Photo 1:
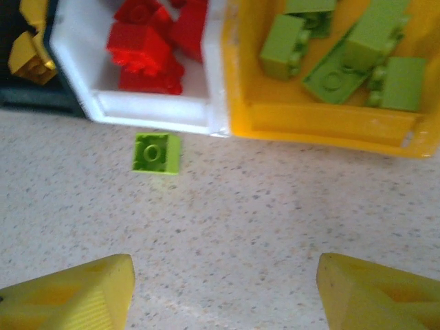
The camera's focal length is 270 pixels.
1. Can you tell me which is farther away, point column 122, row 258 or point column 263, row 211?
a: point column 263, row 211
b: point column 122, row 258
a
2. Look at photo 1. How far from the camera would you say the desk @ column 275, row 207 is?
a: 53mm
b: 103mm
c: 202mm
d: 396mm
c
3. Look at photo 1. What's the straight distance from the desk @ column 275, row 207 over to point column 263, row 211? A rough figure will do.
10mm.
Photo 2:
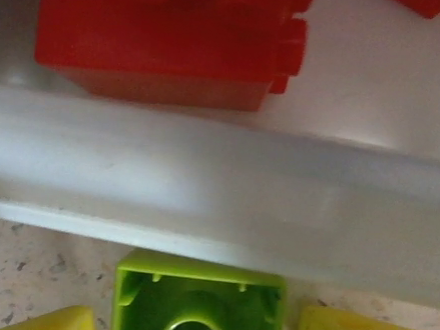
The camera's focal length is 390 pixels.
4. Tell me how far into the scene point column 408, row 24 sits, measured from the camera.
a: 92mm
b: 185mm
a
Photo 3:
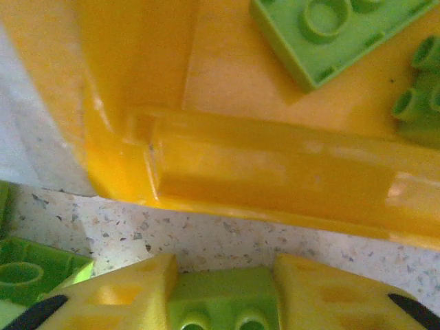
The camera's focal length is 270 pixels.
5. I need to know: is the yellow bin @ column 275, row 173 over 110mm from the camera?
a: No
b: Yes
a
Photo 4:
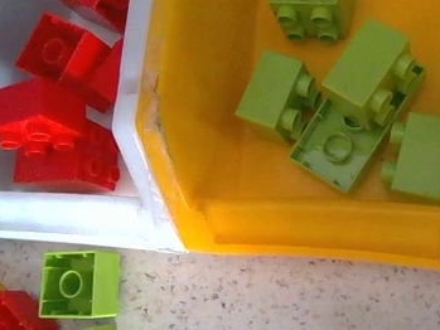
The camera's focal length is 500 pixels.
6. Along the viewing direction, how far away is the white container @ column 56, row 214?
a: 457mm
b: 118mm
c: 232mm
c
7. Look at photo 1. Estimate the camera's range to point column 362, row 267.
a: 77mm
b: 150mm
a
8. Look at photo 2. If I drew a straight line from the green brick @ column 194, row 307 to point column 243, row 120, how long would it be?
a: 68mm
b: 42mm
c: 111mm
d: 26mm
b
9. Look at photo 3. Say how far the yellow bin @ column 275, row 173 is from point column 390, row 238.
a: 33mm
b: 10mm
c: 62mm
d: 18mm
a
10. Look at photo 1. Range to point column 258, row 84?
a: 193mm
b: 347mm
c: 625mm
a
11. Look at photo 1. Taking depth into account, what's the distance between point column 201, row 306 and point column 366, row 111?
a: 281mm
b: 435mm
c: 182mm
c
